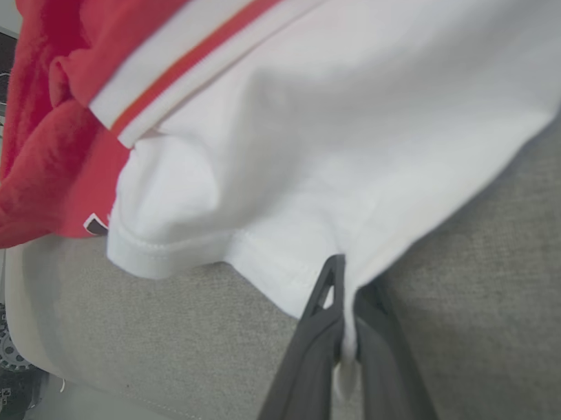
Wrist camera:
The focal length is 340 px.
Depth estimate for point (266, 186), please. Give it in centimetres.
Answer: about 9.4 centimeters
Which of the white sleeve located at (344, 130) and point (65, 12) is the camera farther from?
Answer: point (65, 12)
please estimate depth for point (544, 208)
Give it in centimetres.
Answer: about 5.9 centimeters
Camera distance of point (468, 119) in centimetres?
Answer: about 6.4 centimeters
Distance of point (426, 191) from the lens in centimetres?
Answer: about 7.1 centimeters
Where along the depth axis is point (511, 314), counting from the camera in centimetres?
Answer: about 6.4 centimeters
What depth would a depth sensor at the camera report for point (505, 349) in centimetres?
Answer: about 6.5 centimeters
